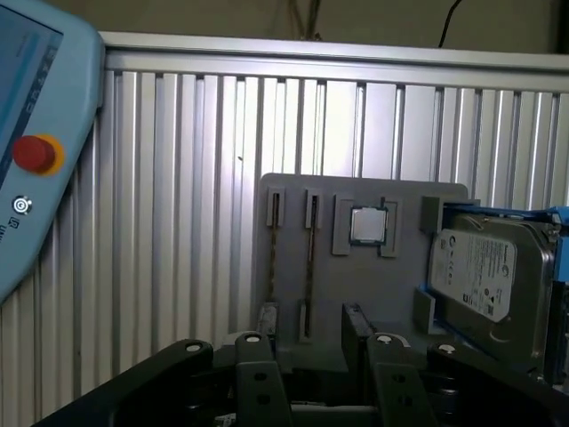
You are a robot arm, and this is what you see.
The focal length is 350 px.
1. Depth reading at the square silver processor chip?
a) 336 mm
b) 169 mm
a
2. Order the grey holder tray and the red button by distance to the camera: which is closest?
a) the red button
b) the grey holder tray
a
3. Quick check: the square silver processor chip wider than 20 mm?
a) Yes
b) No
a
